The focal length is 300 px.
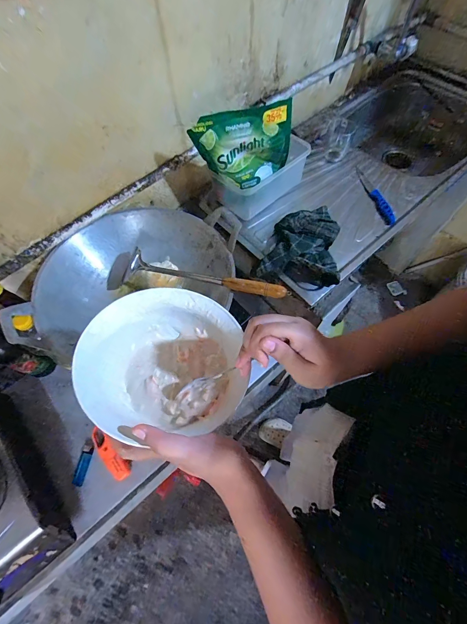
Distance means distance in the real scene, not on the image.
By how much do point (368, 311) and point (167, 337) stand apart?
4.394 ft

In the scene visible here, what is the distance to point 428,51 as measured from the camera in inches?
41.62

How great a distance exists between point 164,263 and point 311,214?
37.0 cm

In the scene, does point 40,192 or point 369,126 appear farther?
point 369,126

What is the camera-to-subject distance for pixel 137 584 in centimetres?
103.1

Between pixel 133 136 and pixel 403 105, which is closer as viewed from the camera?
pixel 133 136

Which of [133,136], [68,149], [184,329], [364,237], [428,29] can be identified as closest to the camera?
[184,329]

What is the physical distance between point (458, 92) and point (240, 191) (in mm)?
925

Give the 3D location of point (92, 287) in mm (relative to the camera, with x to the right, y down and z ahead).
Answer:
(-313, -54, 663)

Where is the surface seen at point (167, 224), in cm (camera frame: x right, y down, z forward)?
(-15.4, -20.3, 69.8)

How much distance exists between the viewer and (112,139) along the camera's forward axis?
578 mm

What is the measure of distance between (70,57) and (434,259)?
1.58 meters

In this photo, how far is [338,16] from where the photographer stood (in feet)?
2.44

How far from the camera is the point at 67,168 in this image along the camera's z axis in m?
0.57

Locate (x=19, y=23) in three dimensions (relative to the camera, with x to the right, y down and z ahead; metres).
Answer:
(-0.283, -0.380, 0.393)

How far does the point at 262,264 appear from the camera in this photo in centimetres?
69.5

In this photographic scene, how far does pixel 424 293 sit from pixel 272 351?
158.4cm

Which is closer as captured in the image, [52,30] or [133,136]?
[52,30]

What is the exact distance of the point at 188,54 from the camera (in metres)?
0.57

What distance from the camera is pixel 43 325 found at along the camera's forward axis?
546 millimetres

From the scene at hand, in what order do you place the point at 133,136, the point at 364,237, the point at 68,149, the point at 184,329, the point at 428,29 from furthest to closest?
the point at 428,29 → the point at 364,237 → the point at 133,136 → the point at 68,149 → the point at 184,329

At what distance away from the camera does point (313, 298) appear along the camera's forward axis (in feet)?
2.21

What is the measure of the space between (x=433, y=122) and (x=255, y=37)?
79.8 cm
